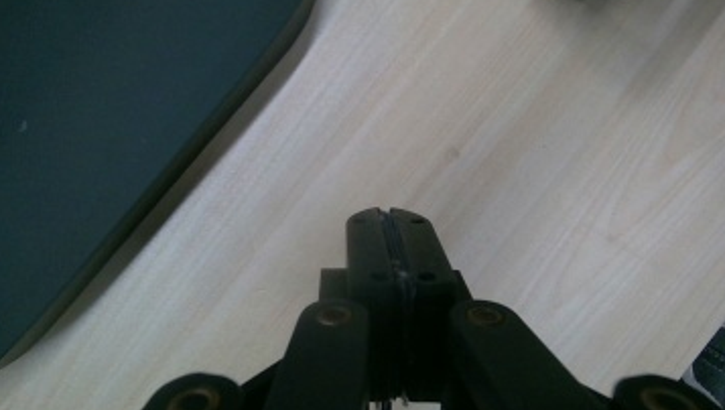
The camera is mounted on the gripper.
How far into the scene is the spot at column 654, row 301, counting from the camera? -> 8.3in
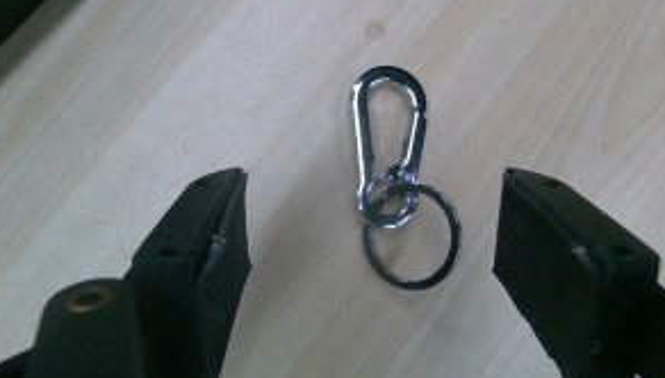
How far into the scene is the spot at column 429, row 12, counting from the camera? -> 6.2in
